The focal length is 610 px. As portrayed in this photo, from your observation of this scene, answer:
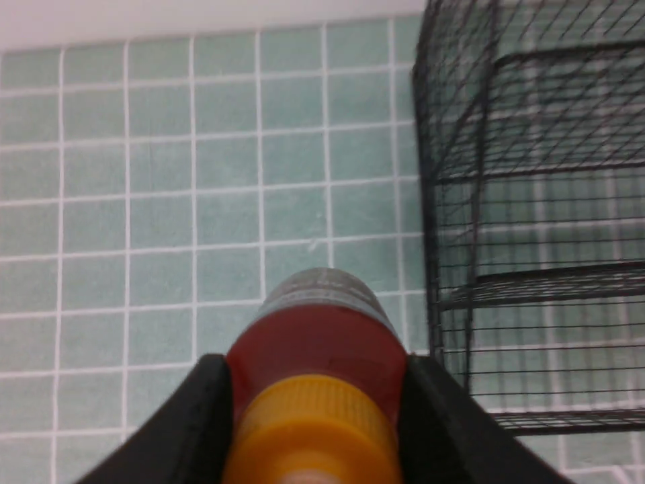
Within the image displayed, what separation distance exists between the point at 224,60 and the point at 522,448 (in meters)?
0.406

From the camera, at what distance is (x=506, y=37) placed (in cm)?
43.8

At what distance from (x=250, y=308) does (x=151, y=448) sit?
0.335 m

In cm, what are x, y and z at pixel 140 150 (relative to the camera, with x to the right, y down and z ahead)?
(-13.2, -6.6, 43.6)

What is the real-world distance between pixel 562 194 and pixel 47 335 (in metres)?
0.366

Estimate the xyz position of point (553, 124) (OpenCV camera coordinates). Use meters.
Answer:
(0.158, -0.080, 0.424)

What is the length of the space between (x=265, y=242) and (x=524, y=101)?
0.204m

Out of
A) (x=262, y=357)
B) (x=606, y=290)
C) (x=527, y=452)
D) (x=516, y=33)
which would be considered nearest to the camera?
(x=527, y=452)

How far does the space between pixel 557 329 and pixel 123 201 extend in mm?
311

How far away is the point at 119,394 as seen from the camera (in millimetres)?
408

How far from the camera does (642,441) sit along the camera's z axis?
1.286 feet

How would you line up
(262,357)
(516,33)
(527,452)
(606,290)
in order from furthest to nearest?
(516,33)
(606,290)
(262,357)
(527,452)

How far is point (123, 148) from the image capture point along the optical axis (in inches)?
17.19

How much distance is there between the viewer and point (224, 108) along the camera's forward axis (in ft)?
1.437

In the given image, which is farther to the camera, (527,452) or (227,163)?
(227,163)

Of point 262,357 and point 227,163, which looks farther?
point 227,163

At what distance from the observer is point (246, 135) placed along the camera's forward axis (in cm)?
43.4

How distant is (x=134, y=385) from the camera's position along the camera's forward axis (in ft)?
1.342

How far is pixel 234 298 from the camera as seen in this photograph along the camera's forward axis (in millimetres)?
417

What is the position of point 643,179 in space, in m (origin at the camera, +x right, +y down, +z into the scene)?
(0.216, -0.042, 0.418)

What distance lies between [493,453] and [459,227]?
1.109 ft

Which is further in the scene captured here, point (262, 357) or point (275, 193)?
point (275, 193)

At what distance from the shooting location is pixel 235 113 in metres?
0.437
